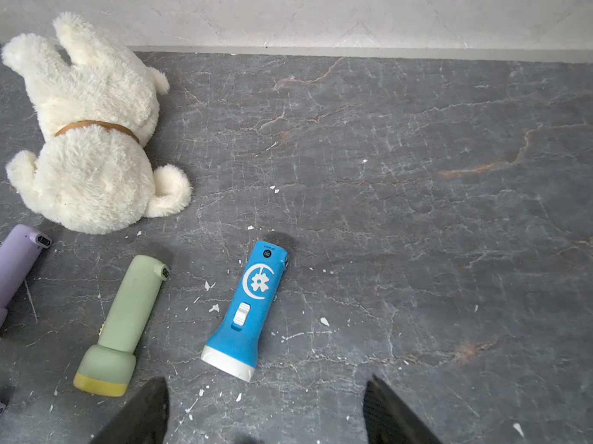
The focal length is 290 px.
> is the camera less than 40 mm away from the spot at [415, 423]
No
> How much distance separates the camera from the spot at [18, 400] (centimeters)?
26.6 cm
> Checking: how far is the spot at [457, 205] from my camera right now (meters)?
0.314 m
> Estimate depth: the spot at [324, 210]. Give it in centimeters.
32.2 cm
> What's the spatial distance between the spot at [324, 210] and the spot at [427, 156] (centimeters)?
13.0 cm
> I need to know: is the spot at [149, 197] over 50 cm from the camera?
No
